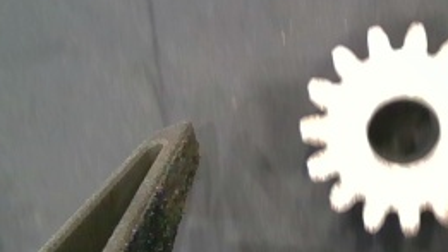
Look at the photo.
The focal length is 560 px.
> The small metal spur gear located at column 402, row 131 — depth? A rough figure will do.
about 0.13 meters
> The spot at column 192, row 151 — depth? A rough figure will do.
about 0.13 meters
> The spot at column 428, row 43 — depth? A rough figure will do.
about 0.13 meters
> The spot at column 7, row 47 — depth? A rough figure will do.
about 0.16 meters
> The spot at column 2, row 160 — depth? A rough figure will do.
about 0.16 meters
